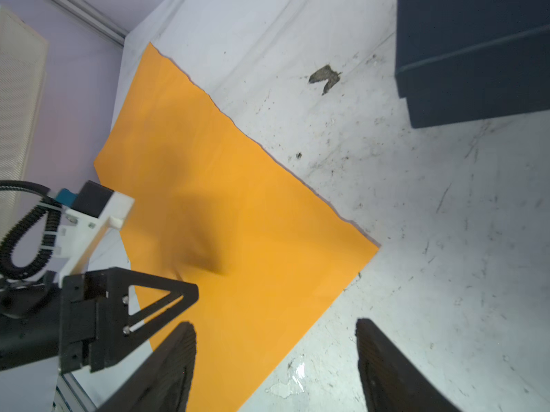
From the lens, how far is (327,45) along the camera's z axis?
0.222 m

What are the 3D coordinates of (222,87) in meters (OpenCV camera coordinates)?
(-0.071, -0.150, 0.307)

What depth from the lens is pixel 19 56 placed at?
34.3 cm

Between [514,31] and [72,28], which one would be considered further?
[72,28]

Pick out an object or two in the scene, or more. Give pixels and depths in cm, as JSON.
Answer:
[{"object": "dark scrap", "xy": [323, 76], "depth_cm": 22.0}, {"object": "dark navy gift box", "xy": [500, 53], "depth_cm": 9.5}]

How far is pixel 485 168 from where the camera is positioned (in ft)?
0.479

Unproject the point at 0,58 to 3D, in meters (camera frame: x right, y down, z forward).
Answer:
(-0.391, -0.197, 0.320)

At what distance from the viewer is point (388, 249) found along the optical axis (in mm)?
171

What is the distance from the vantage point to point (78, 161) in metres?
0.510

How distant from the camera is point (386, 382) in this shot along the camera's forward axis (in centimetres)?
7.2

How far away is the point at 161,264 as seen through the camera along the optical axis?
0.334 metres

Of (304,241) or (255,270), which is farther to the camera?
(255,270)

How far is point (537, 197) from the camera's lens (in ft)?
0.433

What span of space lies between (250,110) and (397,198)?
0.605 feet

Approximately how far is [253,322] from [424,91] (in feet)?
0.724

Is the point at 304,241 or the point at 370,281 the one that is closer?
the point at 370,281

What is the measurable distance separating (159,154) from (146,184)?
54 mm

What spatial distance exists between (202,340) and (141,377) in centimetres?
22.6
